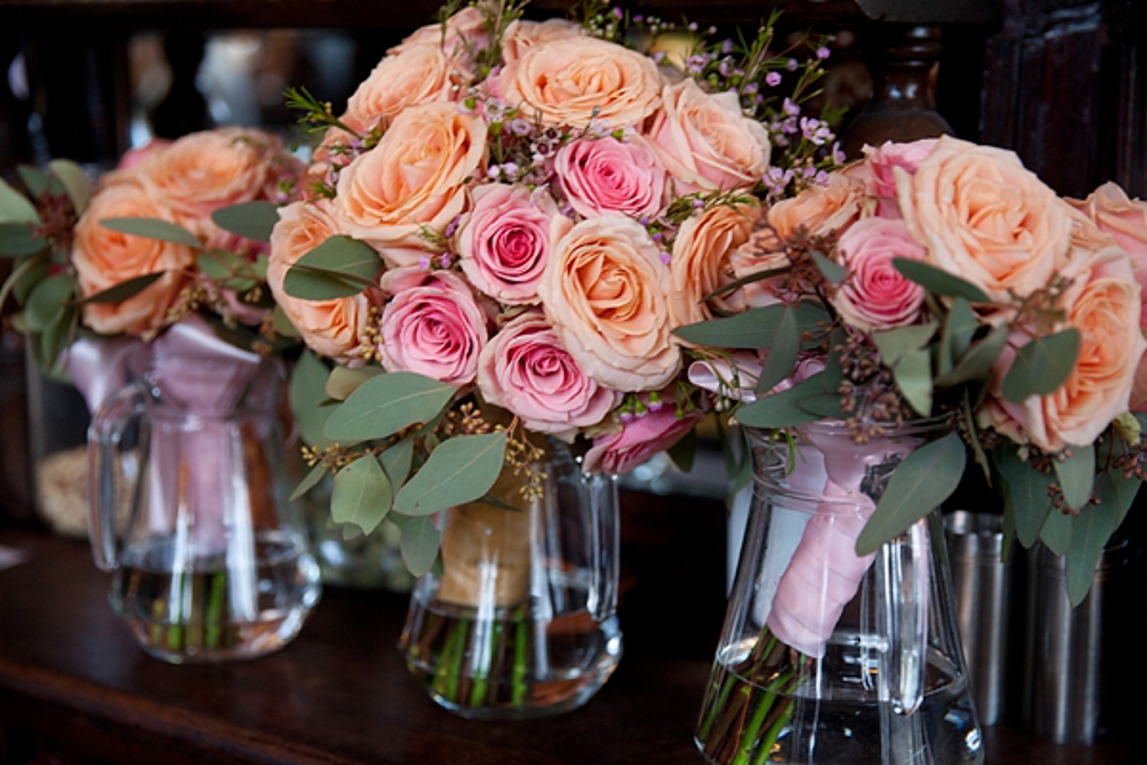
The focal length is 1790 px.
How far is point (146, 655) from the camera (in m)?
1.06
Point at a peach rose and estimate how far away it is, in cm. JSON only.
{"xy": [985, 218], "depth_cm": 71.7}
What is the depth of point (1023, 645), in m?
0.92
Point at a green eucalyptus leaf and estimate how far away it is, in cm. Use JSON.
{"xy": [750, 326], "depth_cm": 76.7}
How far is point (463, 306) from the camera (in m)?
0.81
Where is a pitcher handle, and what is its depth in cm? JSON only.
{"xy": [106, 471], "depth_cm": 102.2}
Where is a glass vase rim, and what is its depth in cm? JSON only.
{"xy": [845, 431], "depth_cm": 77.7}
